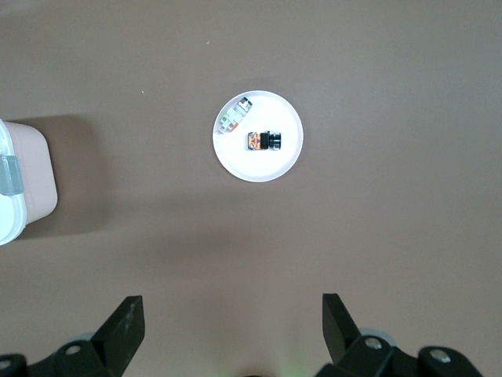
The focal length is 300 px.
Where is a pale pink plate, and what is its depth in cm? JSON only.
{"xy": [259, 166], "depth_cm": 64.3}
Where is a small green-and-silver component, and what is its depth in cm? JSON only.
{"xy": [235, 116], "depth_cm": 59.8}
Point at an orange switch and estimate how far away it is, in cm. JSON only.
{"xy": [263, 141], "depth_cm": 61.7}
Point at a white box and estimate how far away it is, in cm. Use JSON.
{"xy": [24, 181], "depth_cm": 54.1}
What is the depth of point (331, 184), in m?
0.648
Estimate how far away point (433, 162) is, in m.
0.637
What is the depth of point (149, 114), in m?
0.633
